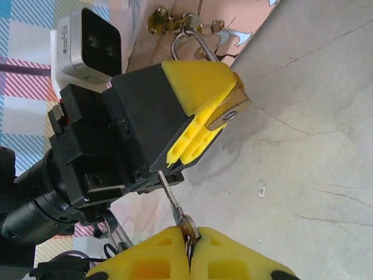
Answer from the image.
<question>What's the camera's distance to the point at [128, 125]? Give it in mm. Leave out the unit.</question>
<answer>150</answer>
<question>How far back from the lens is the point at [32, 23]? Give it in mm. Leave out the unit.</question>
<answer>618</answer>
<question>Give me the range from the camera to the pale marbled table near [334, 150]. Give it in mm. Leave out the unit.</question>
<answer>142</answer>
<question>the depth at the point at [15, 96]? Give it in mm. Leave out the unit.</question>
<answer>607</answer>
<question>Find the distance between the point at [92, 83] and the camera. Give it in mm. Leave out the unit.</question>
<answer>190</answer>
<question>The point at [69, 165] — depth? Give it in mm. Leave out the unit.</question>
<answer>136</answer>
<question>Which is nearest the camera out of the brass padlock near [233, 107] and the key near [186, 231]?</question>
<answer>key</answer>
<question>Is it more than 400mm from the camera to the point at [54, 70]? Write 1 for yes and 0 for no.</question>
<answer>0</answer>
